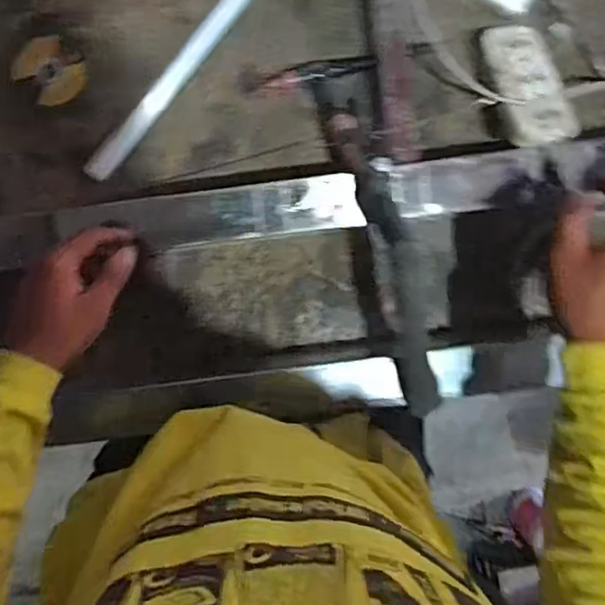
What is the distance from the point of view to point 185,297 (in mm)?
617

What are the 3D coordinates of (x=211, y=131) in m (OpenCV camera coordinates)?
(-0.092, -0.173, 0.575)

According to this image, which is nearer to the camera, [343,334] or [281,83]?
[281,83]

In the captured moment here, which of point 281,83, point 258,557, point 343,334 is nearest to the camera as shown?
point 258,557

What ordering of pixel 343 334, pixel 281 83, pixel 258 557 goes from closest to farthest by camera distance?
pixel 258 557 < pixel 281 83 < pixel 343 334

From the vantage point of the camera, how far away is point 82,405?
604 millimetres

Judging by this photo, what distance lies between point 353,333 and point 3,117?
419 millimetres

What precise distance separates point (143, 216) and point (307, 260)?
0.572 ft

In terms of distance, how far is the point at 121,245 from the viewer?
19.63 inches

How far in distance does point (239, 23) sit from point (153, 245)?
23.8 centimetres

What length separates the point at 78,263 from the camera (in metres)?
0.477

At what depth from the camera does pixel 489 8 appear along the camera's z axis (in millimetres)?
564

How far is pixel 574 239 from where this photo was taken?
0.466 metres

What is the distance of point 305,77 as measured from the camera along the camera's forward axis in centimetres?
56.9

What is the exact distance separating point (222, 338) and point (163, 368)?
69 mm

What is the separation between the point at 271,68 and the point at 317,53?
0.047m

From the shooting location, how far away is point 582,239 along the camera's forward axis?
1.518 ft

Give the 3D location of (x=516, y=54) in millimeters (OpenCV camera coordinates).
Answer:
(195, -229, 543)

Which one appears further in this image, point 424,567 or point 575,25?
point 575,25

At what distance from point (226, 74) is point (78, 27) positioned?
6.18 inches

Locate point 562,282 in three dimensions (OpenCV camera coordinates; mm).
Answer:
(193, -18, 475)

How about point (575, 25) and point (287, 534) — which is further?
point (575, 25)

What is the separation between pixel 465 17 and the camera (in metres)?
0.559
